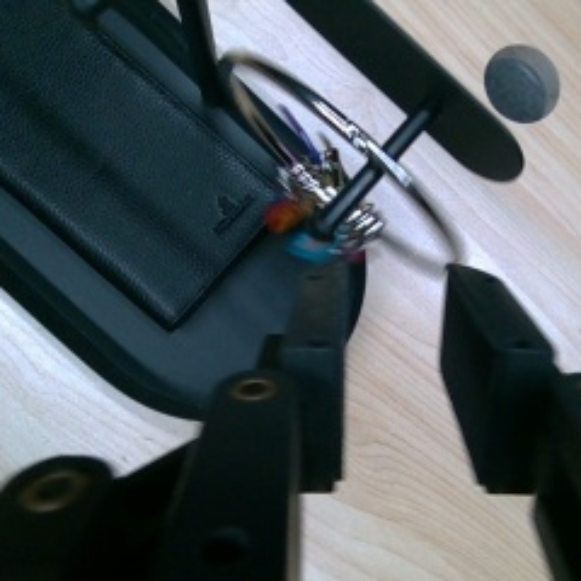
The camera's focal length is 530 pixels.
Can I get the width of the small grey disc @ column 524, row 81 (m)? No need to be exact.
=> 0.05 m
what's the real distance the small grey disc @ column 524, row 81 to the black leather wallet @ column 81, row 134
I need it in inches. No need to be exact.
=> 10 in
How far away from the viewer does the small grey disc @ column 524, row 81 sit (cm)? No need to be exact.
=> 32 cm
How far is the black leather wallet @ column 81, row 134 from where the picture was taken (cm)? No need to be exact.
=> 28 cm
